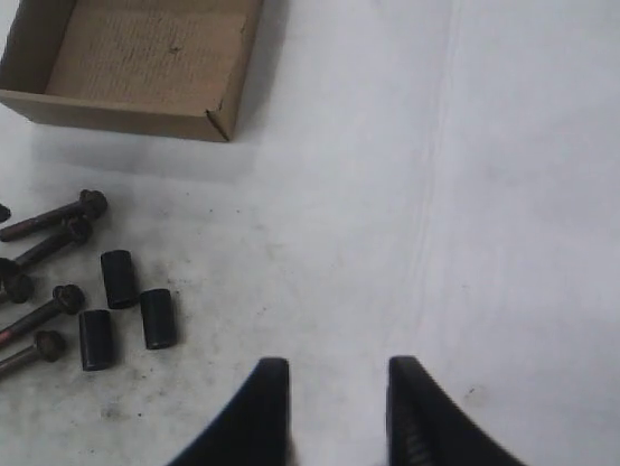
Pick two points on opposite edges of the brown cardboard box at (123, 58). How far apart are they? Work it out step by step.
True size ≈ 16.3 cm
Opposite edges: (7, 47), (245, 71)
Size in the image = √((245 − 7)² + (71 − 47)²) = 239 px
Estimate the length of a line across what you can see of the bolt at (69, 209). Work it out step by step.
True size ≈ 6.5 cm
Opposite edges: (13, 224), (106, 200)
Size in the image = √((106 − 13)² + (224 − 200)²) = 96 px
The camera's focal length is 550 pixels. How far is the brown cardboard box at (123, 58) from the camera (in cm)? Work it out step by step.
Distance = focal length × true size ÷ size in the image = 550 × 16.3 ÷ 239 = 37.5 cm
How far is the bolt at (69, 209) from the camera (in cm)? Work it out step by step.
Distance = focal length × true size ÷ size in the image = 550 × 6.5 ÷ 96 = 37.2 cm
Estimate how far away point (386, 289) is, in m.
0.33
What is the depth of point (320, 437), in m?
0.31
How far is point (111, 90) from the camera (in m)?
0.40
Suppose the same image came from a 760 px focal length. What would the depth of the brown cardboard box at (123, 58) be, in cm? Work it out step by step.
Distance = focal length × true size ÷ size in the image = 760 × 16.3 ÷ 239 = 51.8 cm
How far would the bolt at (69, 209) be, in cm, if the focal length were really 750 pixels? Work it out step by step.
Distance = focal length × true size ÷ size in the image = 750 × 6.5 ÷ 96 = 50.8 cm
